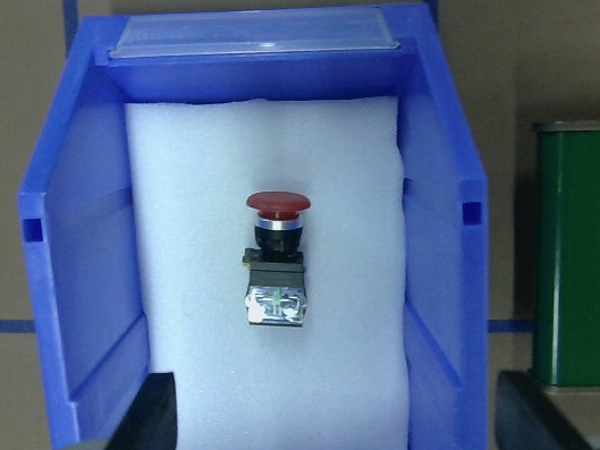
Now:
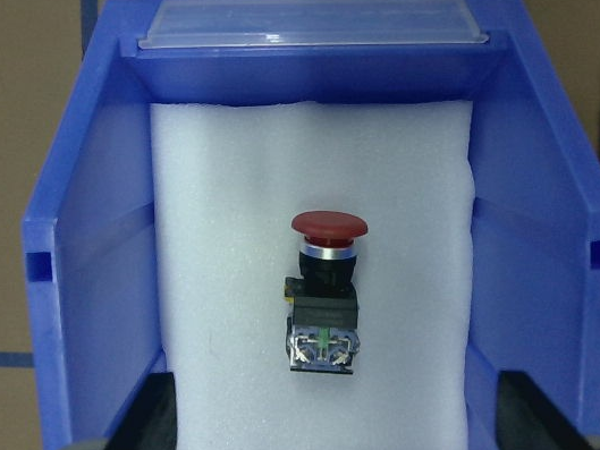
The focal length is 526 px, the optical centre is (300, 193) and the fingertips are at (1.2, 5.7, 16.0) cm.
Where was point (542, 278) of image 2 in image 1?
[441, 237]
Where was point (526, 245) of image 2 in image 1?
[432, 213]
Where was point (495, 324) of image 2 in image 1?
[422, 284]
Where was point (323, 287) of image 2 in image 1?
[274, 254]
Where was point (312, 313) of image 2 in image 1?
[265, 275]
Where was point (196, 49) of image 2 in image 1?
[158, 57]
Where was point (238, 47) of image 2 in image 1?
[193, 55]
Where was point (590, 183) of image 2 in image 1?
[465, 157]
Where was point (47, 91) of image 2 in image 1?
[40, 93]
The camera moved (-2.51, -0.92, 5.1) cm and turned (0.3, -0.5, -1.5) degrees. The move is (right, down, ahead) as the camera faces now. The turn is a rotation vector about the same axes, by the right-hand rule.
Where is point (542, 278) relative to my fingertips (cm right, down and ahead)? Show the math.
In image 1: (441, 237)
Lens distortion: small
With the camera's turn undone = (441, 237) rotated by (-0.3, 0.5, 1.5) degrees = (445, 244)
Disparity in x = 445 - 542 = -97 px
Pixels from centre = 445 - 300 = 145 px
Depth = (focal length * move right - pixels from centre * move ahead) / disparity = (526 * (-2.51) - 145 * 5.1) / (-97) = (-1320.26 - 739.5) / (-97) = -2059.76 / (-97) = 21.2 cm
Right of the camera = (x - centre x) * depth / focal length = (542 - 300) * 21.2 / 526 = 9.8 cm
Down from the camera = (y - centre y) * depth / focal length = (278 - 193) * 21.2 / 526 = 3.4 cm
From the fingertips = (right, down, depth) - fingertips = (9.8, 3.4, 21.2) - (1.2, 5.7, 16.0) = (8.6, -2.3, 5.2) cm
Is that point where the fingertips would close? no
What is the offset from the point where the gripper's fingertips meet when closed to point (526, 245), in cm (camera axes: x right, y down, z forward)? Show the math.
In image 1: (432, 213)
Lens distortion: small
With the camera's turn undone = (432, 213) rotated by (-0.3, 0.5, 1.5) degrees = (436, 219)
Disparity in x = 436 - 526 = -90 px
Pixels from centre = 436 - 300 = 136 px
Depth = (focal length * move right - pixels from centre * move ahead) / disparity = (526 * (-2.51) - 136 * 5.1) / (-90) = (-1320.26 - 693.6) / (-90) = -2013.86 / (-90) = 22.4 cm
Right of the camera = (x - centre x) * depth / focal length = (526 - 300) * 22.4 / 526 = 9.6 cm
Down from the camera = (y - centre y) * depth / focal length = (245 - 193) * 22.4 / 526 = 2.2 cm
From the fingertips = (right, down, depth) - fingertips = (9.6, 2.2, 22.4) - (1.2, 5.7, 16.0) = (8.4, -3.5, 6.4) cm
Is that point where the fingertips would close? no
